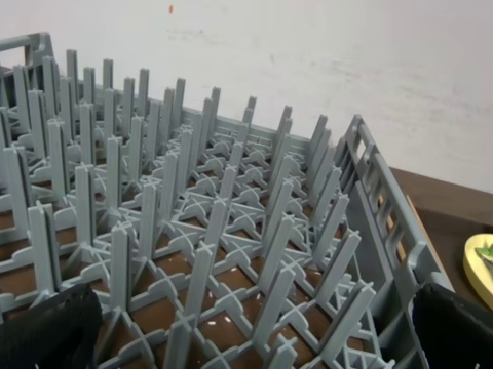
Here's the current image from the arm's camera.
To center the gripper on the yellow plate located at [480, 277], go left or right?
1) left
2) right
2
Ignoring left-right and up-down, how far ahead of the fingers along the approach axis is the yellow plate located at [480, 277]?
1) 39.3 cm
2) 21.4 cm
2
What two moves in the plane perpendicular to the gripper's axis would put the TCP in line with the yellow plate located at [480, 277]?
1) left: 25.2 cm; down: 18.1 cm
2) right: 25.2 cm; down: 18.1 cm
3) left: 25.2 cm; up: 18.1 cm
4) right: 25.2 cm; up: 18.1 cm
2
